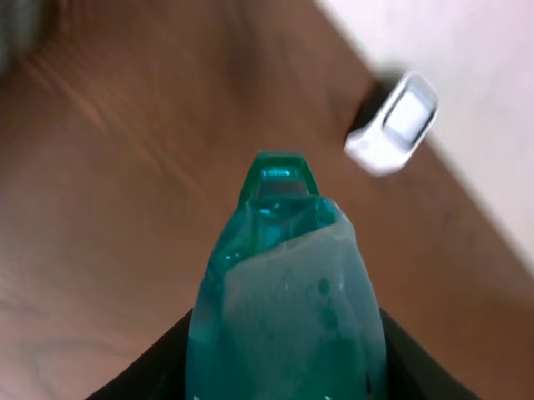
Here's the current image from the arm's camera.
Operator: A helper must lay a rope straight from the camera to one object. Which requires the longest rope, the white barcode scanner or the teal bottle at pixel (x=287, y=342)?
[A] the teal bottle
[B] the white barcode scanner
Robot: B
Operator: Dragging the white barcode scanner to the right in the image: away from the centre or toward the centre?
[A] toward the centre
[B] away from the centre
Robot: B
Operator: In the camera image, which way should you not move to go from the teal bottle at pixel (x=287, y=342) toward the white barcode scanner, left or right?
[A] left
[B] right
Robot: A
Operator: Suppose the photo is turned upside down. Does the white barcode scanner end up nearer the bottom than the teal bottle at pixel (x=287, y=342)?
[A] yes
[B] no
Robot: A
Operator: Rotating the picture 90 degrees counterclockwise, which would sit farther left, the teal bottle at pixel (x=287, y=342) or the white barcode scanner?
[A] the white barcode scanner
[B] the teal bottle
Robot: A
